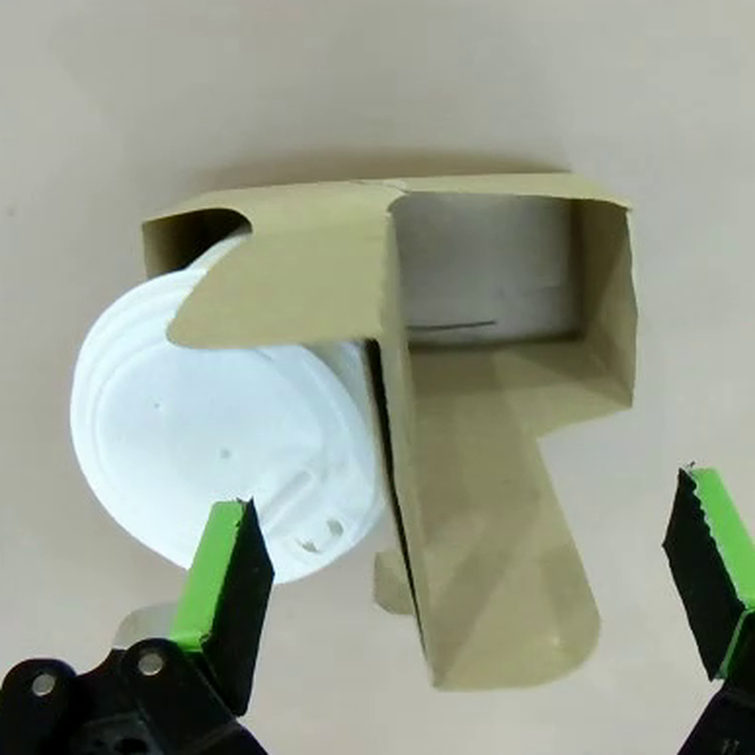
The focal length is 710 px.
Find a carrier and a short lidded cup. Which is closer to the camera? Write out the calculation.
Carrier: pixel (603, 309), depth ≈ 30.7 cm
Short lidded cup: pixel (192, 434), depth ≈ 17.5 cm
Compare the depths: 17.5 < 30.7
Answer: short lidded cup
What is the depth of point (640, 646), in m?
0.419
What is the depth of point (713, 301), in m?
0.350
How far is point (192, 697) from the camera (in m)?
0.083
